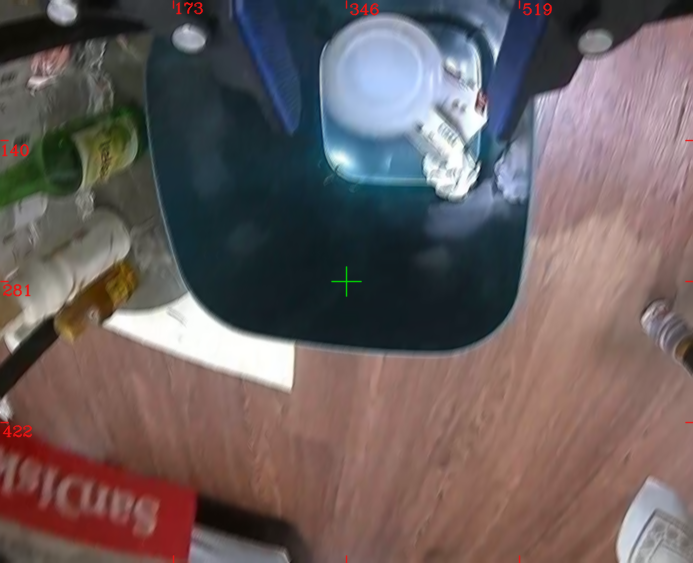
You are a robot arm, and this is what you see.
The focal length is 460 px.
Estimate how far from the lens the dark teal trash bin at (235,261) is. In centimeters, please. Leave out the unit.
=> 34
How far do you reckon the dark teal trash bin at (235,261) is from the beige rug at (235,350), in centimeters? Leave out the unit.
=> 41
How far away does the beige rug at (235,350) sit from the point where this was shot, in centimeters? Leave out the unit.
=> 72
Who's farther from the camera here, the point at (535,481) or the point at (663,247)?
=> point at (535,481)
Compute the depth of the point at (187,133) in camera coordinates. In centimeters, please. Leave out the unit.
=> 29
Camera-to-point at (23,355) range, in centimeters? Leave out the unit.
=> 40
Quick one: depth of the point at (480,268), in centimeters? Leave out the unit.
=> 32
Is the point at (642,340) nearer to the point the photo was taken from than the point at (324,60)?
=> no
